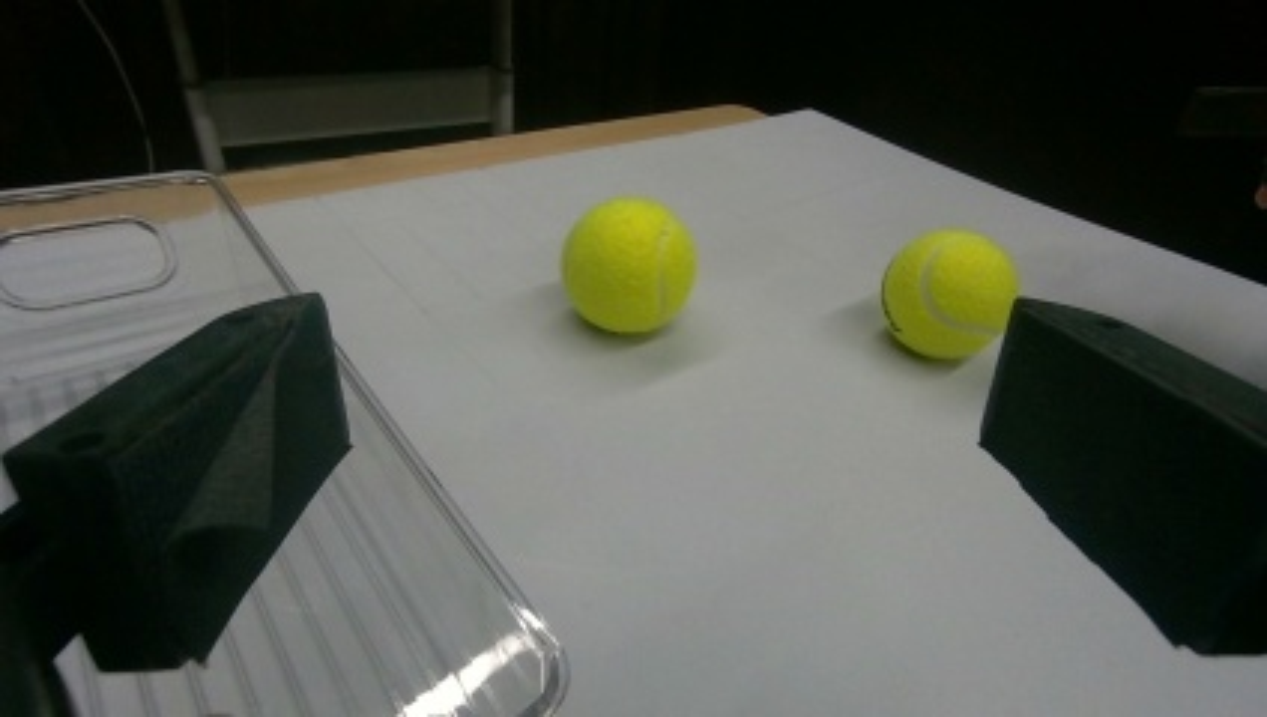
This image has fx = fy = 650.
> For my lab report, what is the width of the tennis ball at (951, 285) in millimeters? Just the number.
63
